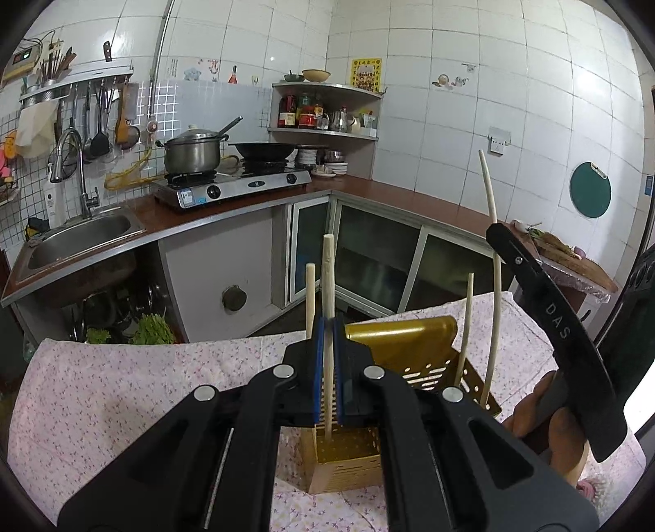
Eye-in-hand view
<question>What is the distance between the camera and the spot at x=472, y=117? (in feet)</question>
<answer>~3.9 ft</answer>
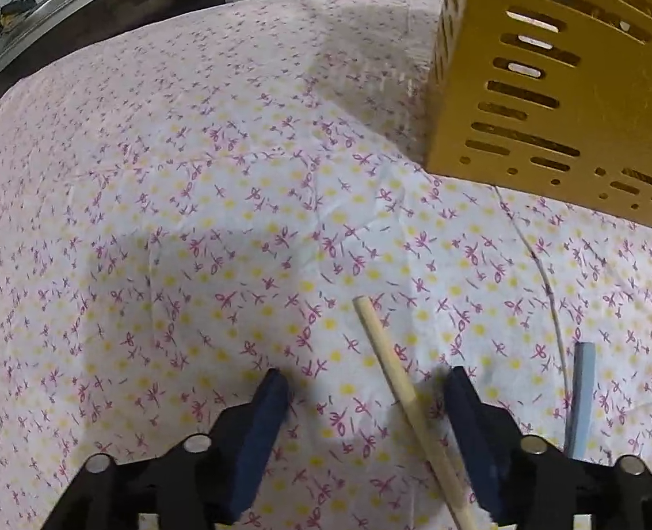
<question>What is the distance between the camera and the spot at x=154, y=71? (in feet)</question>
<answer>~0.7 ft</answer>
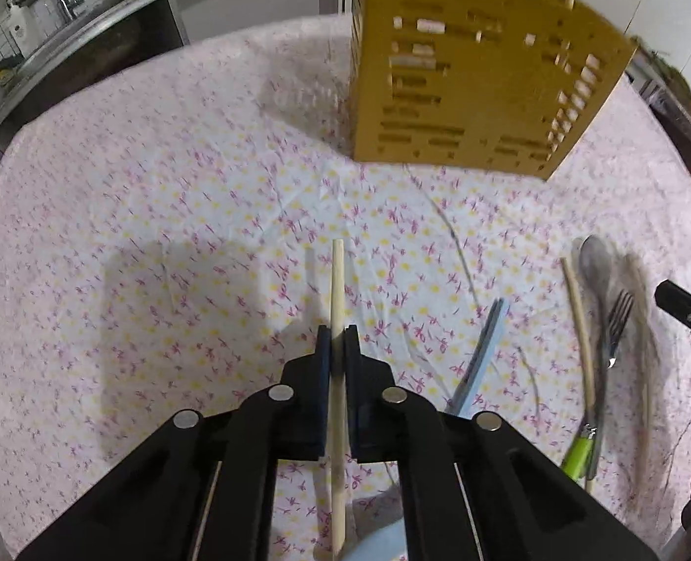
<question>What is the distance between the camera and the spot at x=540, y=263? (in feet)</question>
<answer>~0.5 ft</answer>
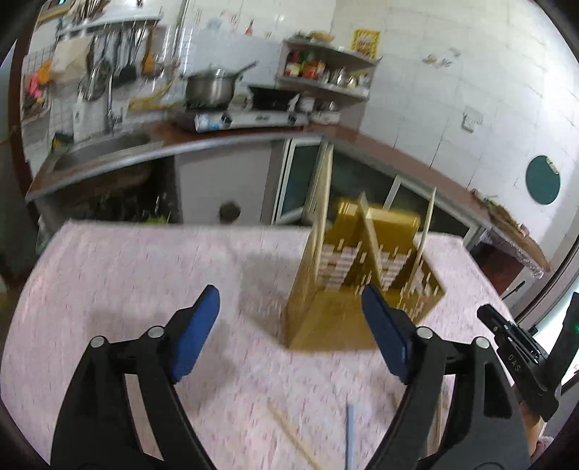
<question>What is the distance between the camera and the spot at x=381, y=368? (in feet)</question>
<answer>~0.8 ft</answer>
